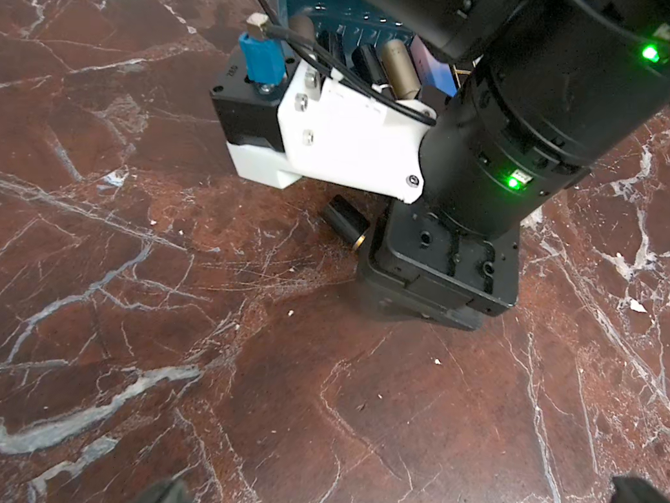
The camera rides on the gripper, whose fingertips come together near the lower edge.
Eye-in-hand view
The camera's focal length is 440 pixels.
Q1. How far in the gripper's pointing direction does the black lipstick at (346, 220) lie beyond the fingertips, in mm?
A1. 193 millimetres

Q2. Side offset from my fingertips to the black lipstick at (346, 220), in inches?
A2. 1.2 inches left

